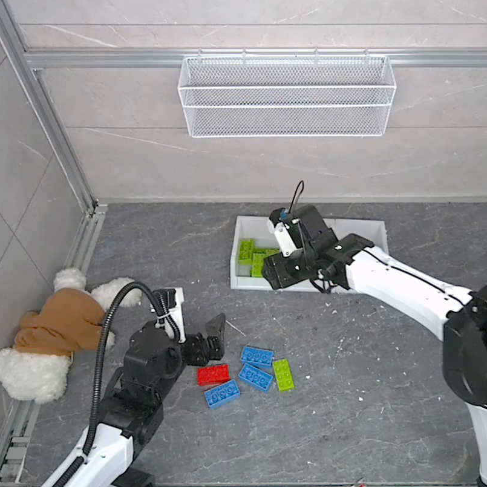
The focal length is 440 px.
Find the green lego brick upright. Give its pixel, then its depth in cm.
(284, 376), 90.4 cm
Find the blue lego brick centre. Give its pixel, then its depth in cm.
(251, 375), 89.2 cm
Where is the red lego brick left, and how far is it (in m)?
(207, 375), 0.893 m
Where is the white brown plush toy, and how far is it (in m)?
(65, 326), 0.905 m
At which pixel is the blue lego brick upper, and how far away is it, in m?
(264, 358), 0.919 m
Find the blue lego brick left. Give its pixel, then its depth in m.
(216, 397), 0.872 m
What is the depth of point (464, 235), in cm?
116.8
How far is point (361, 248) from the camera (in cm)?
68.2
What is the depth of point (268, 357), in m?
0.918
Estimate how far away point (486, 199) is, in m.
1.280
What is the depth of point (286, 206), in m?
1.225
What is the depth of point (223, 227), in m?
1.177
